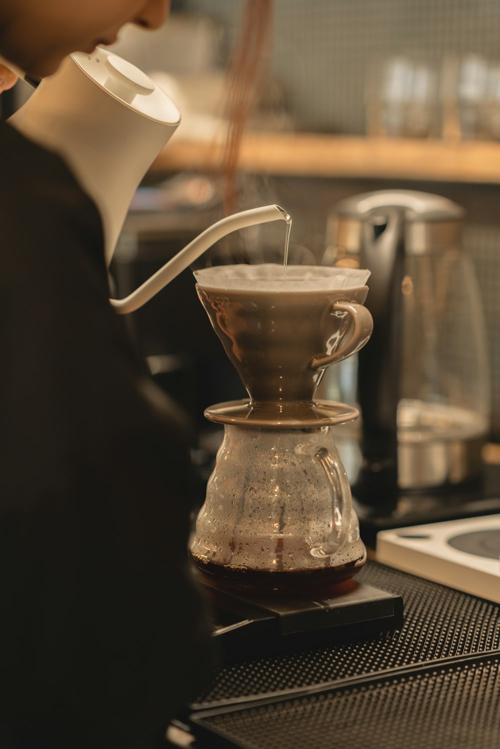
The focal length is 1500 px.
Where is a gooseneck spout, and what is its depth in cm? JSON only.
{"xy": [195, 253], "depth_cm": 96.9}
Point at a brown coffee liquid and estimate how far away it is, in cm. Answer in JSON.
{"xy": [276, 578], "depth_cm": 93.8}
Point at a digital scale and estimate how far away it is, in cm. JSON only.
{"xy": [299, 618], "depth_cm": 92.3}
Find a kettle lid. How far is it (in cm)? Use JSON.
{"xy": [128, 85], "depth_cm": 101.8}
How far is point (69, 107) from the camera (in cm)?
101.0
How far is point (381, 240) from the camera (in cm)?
131.5
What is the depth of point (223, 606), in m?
0.936
